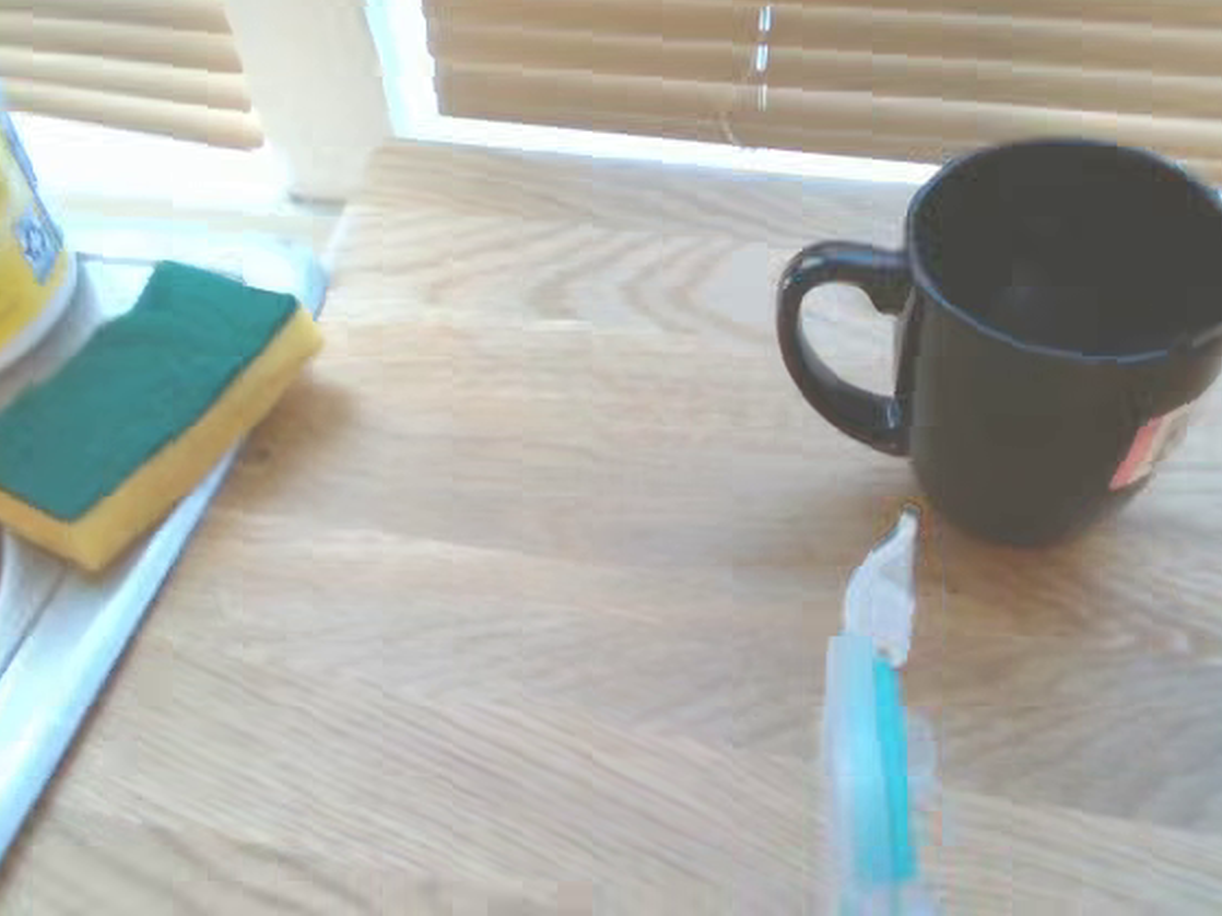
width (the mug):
9 centimeters
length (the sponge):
10 centimeters
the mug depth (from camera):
38 centimeters
